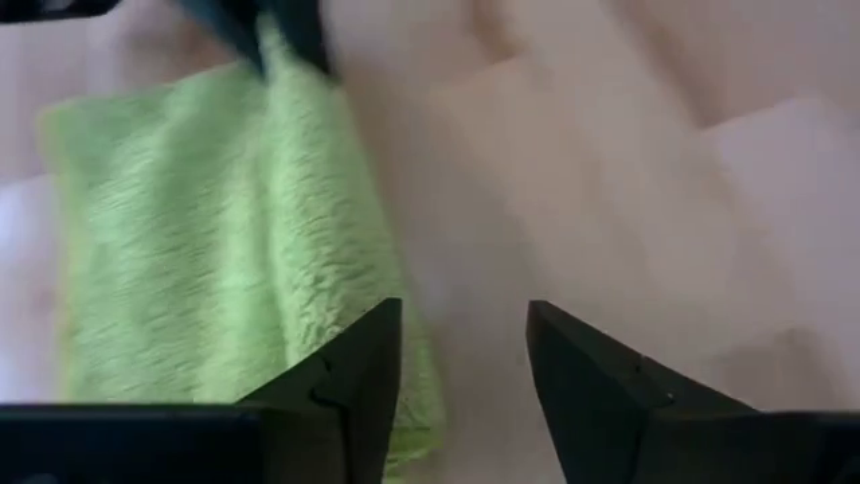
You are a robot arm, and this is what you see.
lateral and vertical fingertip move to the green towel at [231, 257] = left by 7.9 centimeters, up by 0.2 centimeters
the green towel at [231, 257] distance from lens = 14.8 centimeters
